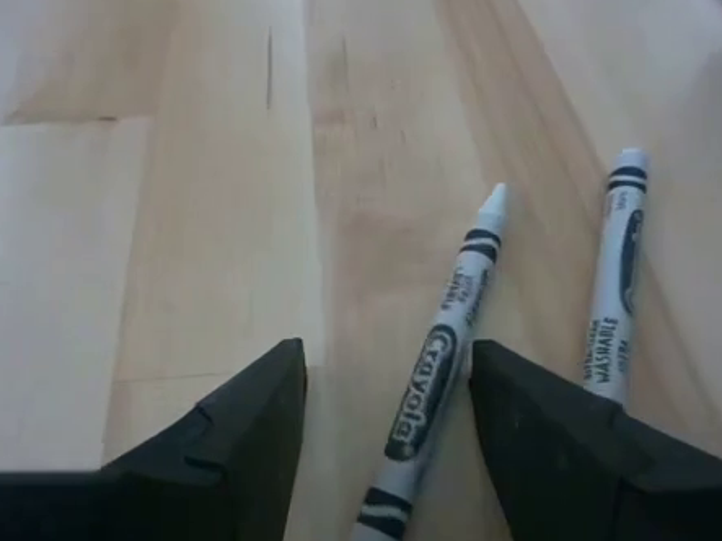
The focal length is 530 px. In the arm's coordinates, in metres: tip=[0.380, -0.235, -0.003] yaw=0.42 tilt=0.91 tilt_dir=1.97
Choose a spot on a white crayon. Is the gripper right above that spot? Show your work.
White crayon: pixel (377, 535)
Going straight down, the gripper lands at: (388, 366)
Offset right in the picture ~ -0.004 m
Offset up in the picture ~ -0.032 m
Picture right, in the arm's axes = (cos(yaw), sin(yaw)) = (cos(0.42), sin(0.42)) = (0.913, 0.408)
Picture up, in the arm's axes = (-sin(yaw), cos(yaw)) = (-0.408, 0.913)
Move = offset right * picture right + offset up * picture up = -0.004 * (0.913, 0.408) + (-0.032) * (-0.408, 0.913) = (0.009, -0.031) m
New position = tip + move = (0.380, -0.235) + (0.009, -0.031) = (0.389, -0.266) m
Length of the move = sqrt(0.009**2 + (-0.031)**2) = 0.032 m
Lined up (within 0.02 m)? 0.032 >= 0.02, so no
